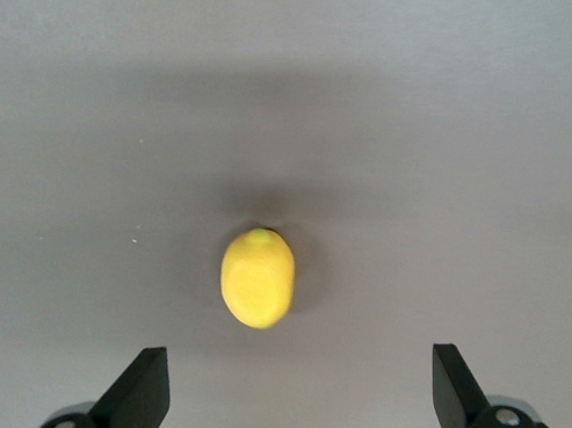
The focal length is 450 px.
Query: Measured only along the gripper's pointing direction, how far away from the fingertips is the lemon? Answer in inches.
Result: 7.9 inches
